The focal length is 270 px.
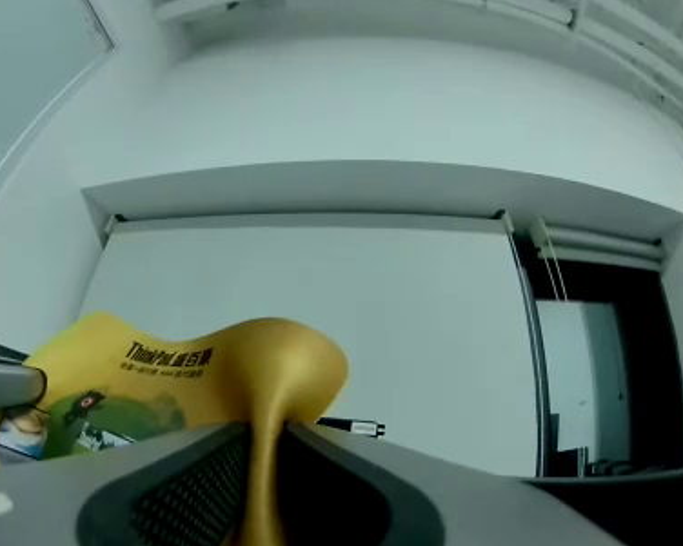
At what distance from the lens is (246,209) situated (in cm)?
73.7

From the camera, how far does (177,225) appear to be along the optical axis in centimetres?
70.9

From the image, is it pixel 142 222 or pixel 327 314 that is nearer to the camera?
pixel 327 314

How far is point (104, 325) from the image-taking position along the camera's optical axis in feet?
0.54

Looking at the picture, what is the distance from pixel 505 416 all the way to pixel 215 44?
1.90 meters

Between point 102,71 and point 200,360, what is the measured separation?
1193mm

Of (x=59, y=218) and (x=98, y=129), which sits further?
(x=98, y=129)

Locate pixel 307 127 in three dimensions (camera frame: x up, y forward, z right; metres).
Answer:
(0.387, 0.692, -0.075)

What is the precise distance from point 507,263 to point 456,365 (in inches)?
12.01

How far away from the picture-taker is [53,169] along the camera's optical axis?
1.648 ft

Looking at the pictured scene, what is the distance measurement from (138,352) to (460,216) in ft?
2.57

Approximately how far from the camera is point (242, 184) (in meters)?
0.66

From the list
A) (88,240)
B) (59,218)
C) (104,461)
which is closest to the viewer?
(104,461)

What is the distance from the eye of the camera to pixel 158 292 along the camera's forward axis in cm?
60.9

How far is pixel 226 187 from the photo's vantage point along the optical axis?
670mm

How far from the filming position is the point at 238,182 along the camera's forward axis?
25.99 inches

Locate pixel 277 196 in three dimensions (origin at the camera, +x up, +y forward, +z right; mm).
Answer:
(206, 706, -165)

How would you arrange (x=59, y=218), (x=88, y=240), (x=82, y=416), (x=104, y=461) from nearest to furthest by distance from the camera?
(x=104, y=461) < (x=82, y=416) < (x=59, y=218) < (x=88, y=240)

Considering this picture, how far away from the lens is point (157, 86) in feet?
3.03

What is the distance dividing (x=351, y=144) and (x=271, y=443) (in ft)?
2.23

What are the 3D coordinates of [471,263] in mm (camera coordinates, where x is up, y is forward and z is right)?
(25, 684, 323)

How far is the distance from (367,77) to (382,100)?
16.9cm

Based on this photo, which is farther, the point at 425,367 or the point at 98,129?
the point at 98,129
